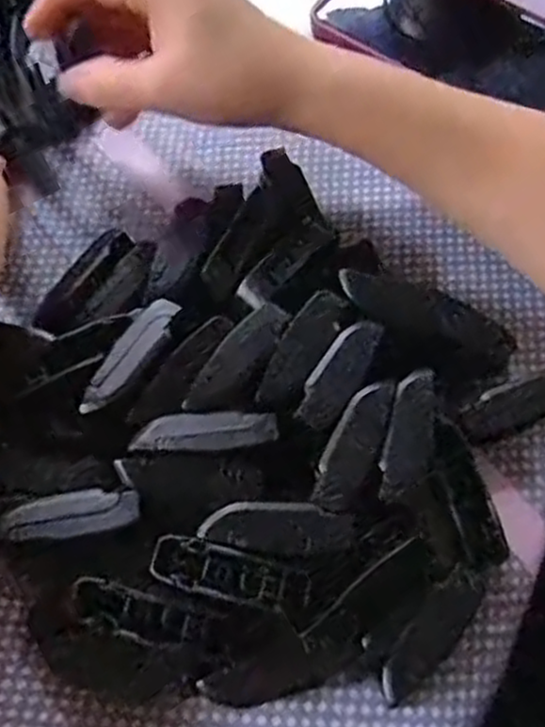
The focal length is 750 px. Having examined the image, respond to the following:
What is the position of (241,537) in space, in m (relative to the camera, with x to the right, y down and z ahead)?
(-0.011, 0.061, 0.271)

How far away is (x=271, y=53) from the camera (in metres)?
0.288

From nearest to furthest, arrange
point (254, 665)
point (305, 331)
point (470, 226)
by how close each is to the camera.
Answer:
point (254, 665) < point (305, 331) < point (470, 226)

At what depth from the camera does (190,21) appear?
0.287 m

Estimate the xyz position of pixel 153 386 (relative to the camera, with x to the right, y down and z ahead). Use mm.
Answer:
(-45, 8, 290)

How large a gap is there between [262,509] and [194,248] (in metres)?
0.110

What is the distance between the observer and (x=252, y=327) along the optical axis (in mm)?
299

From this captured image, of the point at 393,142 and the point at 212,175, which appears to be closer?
the point at 393,142

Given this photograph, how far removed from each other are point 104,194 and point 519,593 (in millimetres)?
256

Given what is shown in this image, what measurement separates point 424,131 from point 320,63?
0.178ft

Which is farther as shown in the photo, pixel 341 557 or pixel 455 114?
pixel 455 114

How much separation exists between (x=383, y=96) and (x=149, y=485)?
18.1 centimetres

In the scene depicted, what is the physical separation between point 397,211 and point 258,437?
14.2 centimetres

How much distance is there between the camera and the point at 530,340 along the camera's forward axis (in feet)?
1.102

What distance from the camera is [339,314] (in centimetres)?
30.4

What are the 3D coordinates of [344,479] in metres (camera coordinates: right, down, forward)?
(0.026, 0.042, 0.278)

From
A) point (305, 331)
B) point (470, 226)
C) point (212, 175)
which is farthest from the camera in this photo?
point (212, 175)

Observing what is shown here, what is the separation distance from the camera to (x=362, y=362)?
29.4 centimetres

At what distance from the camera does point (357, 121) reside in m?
0.305

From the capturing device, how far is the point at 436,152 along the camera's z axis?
0.318 metres

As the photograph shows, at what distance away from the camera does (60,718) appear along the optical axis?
27.7 cm

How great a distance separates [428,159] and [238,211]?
0.086m
